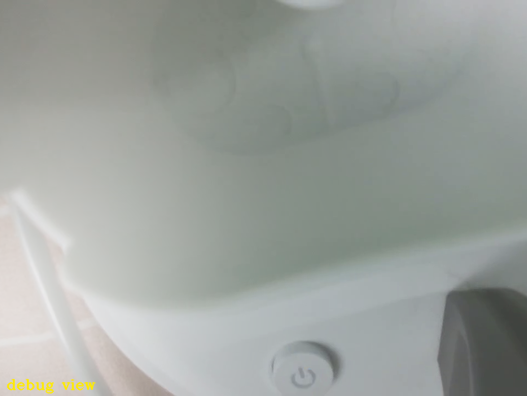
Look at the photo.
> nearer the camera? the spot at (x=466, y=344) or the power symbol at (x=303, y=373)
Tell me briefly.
the spot at (x=466, y=344)
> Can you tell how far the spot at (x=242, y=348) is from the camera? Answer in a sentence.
I'd estimate 12.4 cm.
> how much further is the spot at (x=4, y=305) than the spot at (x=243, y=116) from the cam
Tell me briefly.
Roughly 5.0 cm.
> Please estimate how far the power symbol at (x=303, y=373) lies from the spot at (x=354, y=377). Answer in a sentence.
I'd say 1.5 cm.
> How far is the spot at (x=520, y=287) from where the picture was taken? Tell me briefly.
Roughly 11.6 cm.
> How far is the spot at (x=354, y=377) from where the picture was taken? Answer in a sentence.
I'd say 12.7 cm.
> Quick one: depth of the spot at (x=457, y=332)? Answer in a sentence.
The camera is 10.2 cm from the spot at (x=457, y=332).
